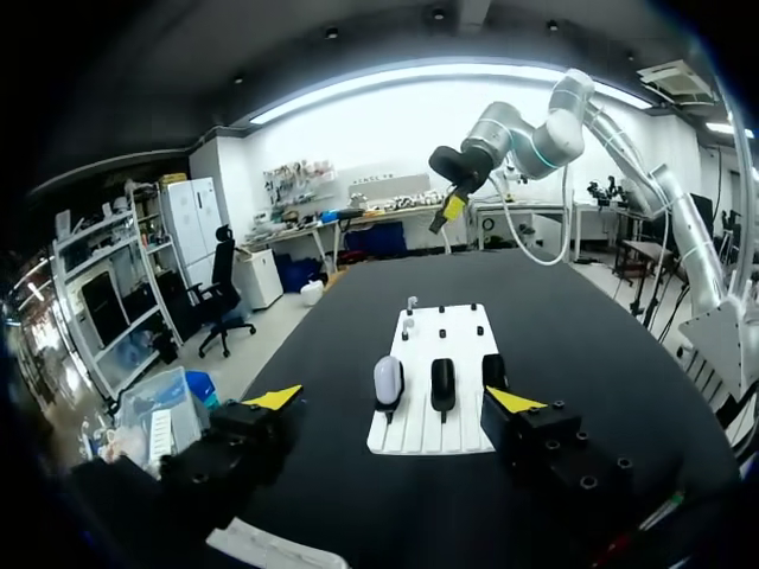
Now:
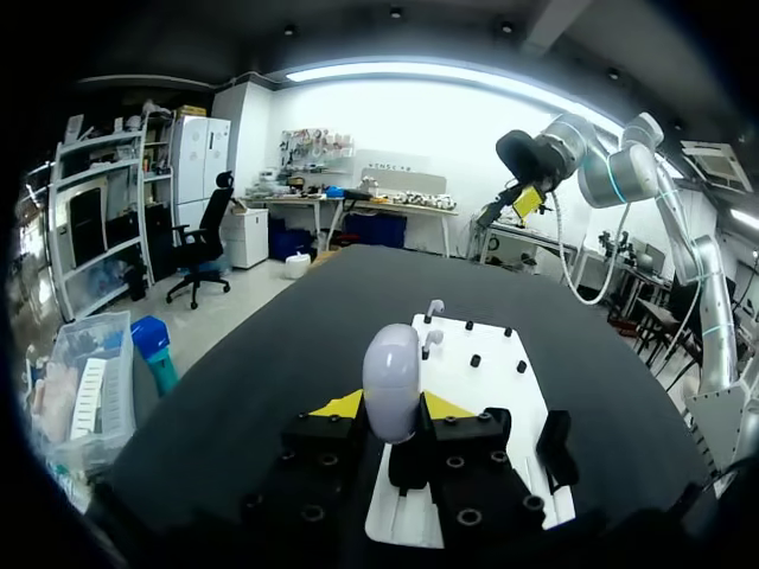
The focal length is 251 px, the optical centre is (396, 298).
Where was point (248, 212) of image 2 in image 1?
[254, 257]
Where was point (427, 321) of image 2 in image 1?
[409, 314]
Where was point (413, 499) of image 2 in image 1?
[396, 425]
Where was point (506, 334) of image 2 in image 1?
[473, 308]
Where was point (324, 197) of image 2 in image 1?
[320, 224]
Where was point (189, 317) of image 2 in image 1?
[224, 365]
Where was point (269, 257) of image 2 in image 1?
[285, 292]
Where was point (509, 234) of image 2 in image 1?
[500, 211]
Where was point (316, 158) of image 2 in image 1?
[302, 189]
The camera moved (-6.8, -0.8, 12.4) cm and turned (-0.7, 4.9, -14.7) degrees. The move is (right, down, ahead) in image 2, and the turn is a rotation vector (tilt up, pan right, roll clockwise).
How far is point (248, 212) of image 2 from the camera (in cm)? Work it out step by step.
Same point in image 1: (254, 257)
Lens distortion: too large to triangulate
Depth: about 215.3 cm
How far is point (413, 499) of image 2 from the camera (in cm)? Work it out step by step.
Same point in image 1: (396, 425)
Lens distortion: too large to triangulate
Depth: about 13.0 cm
